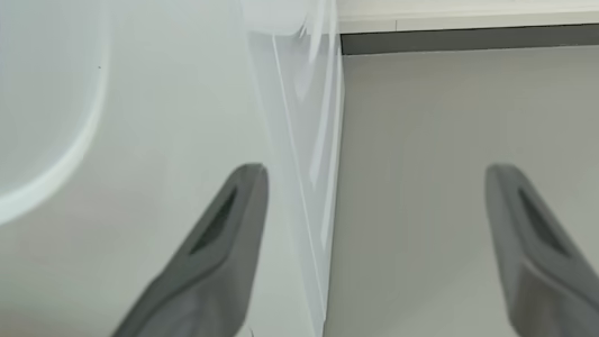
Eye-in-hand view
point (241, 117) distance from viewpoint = 34.4 cm
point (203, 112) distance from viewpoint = 34.4 cm
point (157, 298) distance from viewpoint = 8.3 cm
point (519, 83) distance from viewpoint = 87.8 cm
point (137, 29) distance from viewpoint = 30.7 cm
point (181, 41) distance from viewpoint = 30.9 cm
